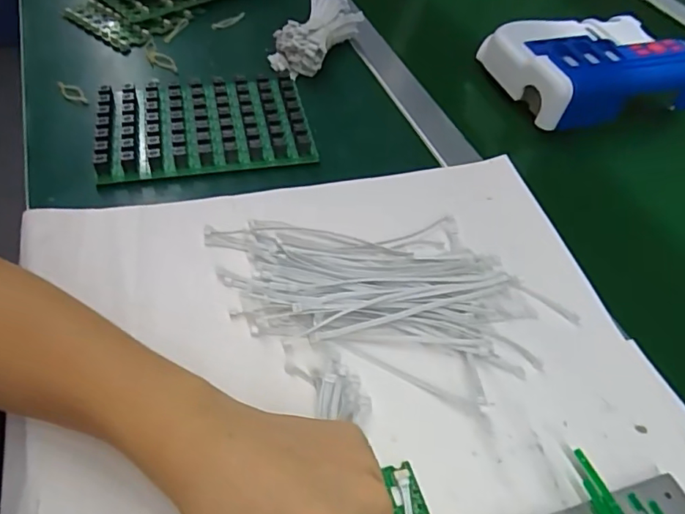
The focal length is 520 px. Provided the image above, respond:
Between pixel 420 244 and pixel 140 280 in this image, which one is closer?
pixel 140 280

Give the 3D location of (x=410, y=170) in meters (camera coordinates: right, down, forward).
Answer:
(0.059, -0.077, 0.464)

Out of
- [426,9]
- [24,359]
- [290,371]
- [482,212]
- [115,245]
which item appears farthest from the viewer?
[426,9]

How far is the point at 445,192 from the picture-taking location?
17.69 inches

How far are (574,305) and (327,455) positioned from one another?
0.765 feet

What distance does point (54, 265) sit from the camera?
1.183 ft

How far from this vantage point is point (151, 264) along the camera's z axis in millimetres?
377

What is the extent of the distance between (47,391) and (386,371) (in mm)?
202

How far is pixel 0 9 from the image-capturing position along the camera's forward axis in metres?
1.360

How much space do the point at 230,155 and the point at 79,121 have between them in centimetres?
17.0

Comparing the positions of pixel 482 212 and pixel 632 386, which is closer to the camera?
pixel 632 386

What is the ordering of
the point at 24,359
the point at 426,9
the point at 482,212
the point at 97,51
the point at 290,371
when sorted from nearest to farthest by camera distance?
the point at 24,359, the point at 290,371, the point at 482,212, the point at 97,51, the point at 426,9

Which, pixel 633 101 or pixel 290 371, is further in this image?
pixel 633 101

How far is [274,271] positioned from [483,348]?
0.494 ft

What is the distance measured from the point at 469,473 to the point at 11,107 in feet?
5.748

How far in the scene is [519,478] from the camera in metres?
0.323

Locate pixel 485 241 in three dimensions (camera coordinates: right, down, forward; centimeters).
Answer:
(11.0, -1.3, 42.3)

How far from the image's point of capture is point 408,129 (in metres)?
0.499

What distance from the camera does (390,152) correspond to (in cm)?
47.1

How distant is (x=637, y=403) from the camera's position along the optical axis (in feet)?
1.193

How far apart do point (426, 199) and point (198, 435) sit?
0.272m

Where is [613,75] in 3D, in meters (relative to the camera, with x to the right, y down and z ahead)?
(0.254, -0.173, 0.512)

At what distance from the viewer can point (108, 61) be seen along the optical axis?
517 millimetres
